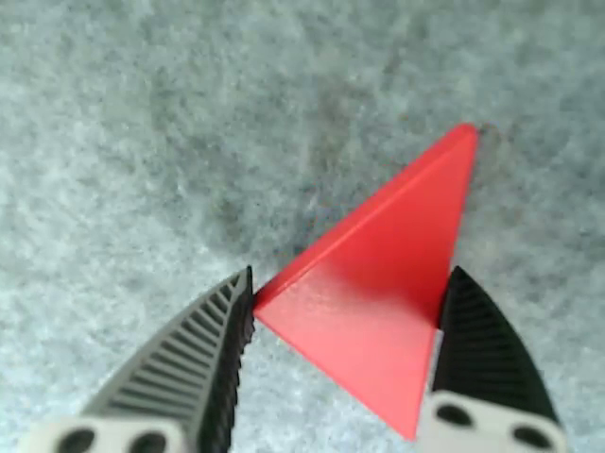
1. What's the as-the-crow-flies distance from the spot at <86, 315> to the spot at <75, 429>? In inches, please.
roughly 3 in
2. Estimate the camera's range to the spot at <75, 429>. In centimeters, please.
roughly 7 cm
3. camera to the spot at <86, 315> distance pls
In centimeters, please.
roughly 14 cm
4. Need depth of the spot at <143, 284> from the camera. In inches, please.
roughly 5 in
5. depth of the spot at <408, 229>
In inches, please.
roughly 4 in
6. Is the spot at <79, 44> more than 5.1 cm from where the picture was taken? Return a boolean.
true
